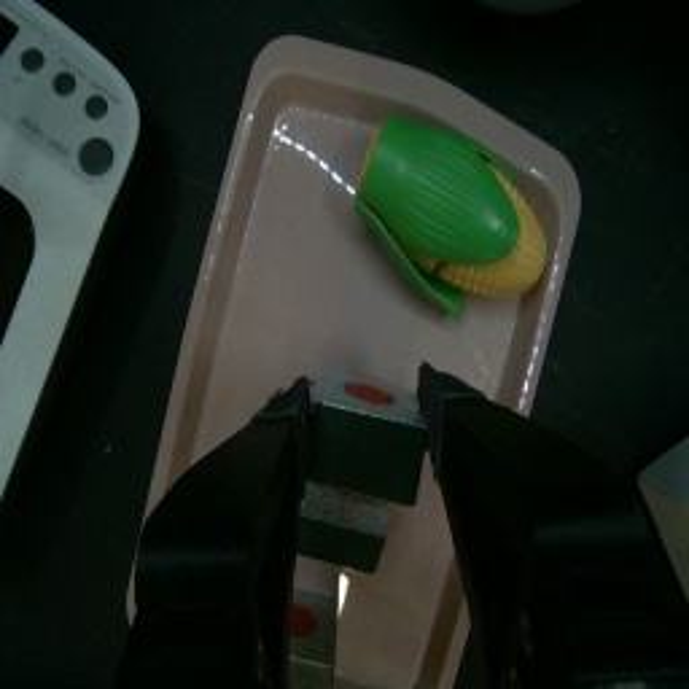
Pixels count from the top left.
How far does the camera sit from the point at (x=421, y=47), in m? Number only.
0.187
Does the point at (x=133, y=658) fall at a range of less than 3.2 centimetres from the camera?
nope
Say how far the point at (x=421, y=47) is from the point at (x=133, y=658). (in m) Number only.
0.194
